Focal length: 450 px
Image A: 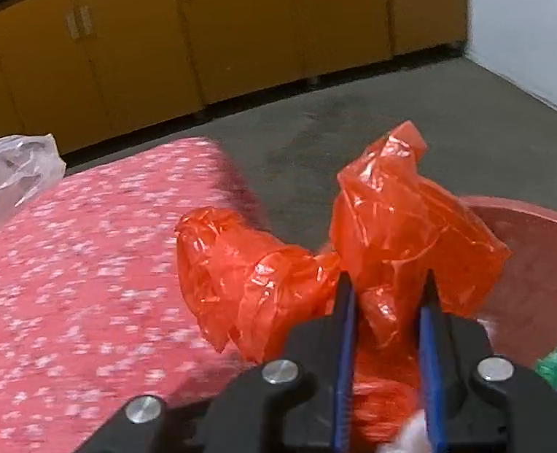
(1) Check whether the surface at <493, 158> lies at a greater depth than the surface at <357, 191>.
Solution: yes
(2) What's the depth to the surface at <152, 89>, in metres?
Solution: 1.614
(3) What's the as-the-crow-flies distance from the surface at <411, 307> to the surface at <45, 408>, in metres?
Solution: 0.314
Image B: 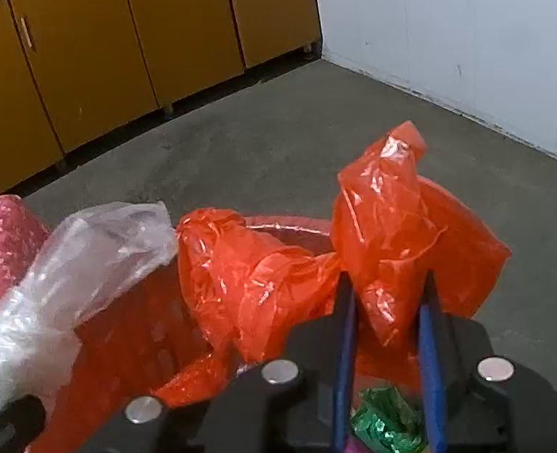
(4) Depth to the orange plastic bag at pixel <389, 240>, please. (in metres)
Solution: 0.098
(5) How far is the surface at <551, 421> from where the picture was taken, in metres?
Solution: 0.057
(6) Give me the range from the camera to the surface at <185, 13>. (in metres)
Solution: 1.494
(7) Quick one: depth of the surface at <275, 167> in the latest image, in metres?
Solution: 1.305
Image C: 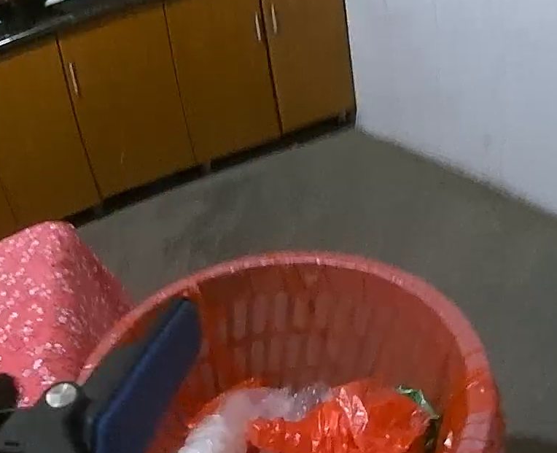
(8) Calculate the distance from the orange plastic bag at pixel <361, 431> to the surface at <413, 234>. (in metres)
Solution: 1.029
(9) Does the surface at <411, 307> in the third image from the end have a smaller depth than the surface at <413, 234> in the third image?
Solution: yes
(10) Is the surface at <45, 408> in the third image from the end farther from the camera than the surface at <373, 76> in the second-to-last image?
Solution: no
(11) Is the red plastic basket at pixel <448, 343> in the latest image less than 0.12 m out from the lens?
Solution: no
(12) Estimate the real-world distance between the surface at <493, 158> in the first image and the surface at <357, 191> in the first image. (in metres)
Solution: 1.270
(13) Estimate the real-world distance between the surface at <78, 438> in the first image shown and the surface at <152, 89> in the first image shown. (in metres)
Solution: 1.534
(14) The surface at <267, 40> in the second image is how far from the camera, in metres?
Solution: 1.698
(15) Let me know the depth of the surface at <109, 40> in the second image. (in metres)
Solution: 1.424
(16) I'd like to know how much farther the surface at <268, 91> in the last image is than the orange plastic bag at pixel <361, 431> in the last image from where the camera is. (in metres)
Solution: 1.500
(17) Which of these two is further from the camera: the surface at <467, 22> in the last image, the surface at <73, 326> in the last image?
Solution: surface at <467, 22> in the last image
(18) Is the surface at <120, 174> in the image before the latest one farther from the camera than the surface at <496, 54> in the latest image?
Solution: yes
